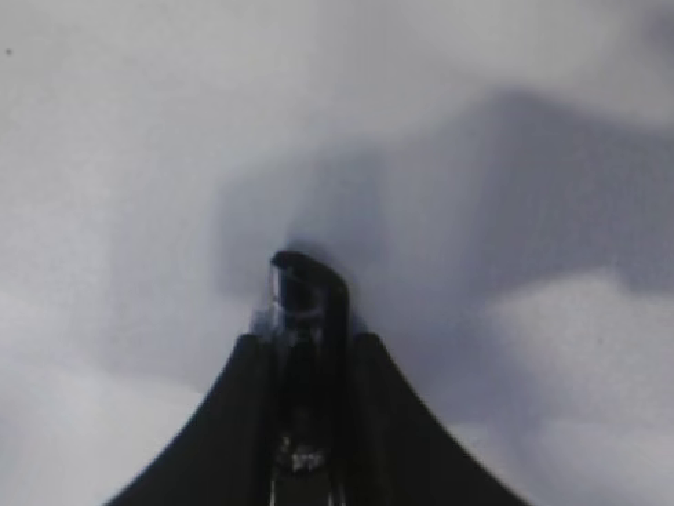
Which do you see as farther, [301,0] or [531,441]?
[531,441]

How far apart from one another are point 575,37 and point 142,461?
0.351 feet

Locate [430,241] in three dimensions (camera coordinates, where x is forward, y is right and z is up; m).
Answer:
(0.113, 0.016, 0.002)

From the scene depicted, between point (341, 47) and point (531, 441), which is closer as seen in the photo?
point (341, 47)

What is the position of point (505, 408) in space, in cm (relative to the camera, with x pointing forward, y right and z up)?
(12.3, 3.0, -2.7)

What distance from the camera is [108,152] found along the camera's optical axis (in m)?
0.11

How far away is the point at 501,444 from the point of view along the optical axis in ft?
0.41

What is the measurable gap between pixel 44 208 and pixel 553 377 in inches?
3.64

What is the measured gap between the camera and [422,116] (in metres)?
0.11

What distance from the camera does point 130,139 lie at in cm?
11.0

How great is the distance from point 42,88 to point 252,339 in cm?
5.4

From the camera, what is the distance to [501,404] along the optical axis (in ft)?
0.40

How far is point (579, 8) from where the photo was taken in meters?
0.10

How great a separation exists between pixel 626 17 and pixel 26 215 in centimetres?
10.1

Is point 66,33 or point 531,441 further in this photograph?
point 531,441

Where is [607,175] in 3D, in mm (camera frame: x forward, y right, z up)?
(107, 42, 12)

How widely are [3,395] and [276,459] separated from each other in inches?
2.19

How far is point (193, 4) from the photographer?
0.334ft

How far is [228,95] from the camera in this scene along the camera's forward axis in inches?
4.18

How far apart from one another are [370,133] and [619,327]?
0.05 m

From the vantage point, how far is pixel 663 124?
10.4 cm
